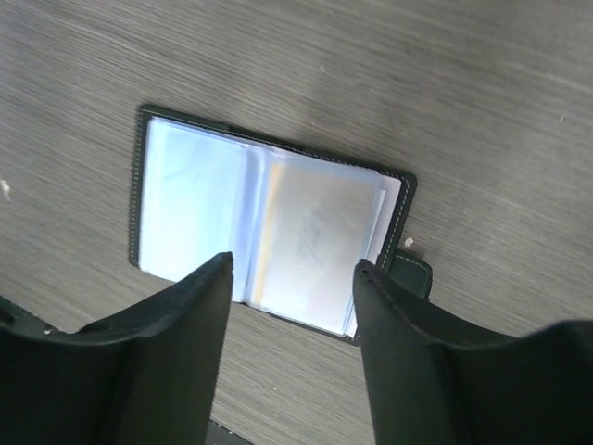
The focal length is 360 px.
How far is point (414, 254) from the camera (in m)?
0.19
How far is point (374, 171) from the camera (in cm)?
17.4
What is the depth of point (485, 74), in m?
0.15
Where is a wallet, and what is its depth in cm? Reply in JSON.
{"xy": [297, 212], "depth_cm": 19.2}
